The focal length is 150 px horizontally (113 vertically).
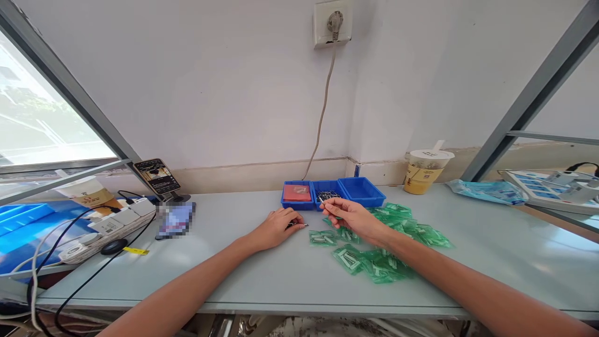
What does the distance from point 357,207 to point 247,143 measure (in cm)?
49.2

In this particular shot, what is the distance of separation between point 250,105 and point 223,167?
0.353m

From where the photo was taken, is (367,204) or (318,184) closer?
(367,204)

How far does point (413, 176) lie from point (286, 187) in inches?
15.66

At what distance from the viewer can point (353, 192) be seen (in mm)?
542

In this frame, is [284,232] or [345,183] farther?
[345,183]

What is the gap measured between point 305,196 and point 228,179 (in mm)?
395

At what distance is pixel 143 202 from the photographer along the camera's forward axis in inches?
16.50

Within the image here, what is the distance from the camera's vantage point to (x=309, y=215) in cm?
44.5

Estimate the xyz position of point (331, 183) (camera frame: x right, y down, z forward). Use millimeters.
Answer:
(115, 75, 562)

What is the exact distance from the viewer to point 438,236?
0.350 metres

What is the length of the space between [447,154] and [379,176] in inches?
7.29

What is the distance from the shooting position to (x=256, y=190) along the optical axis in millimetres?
671

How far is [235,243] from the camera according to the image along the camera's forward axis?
0.980 ft

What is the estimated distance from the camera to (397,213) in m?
0.424

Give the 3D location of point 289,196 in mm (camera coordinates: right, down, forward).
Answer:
(-32, 116, 454)

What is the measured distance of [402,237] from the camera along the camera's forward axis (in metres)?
0.281

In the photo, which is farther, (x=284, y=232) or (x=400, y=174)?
(x=400, y=174)

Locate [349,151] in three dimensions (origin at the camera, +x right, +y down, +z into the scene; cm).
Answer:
(18.7, -8.6, 59.3)

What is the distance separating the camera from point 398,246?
280mm

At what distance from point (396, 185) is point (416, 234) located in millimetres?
279
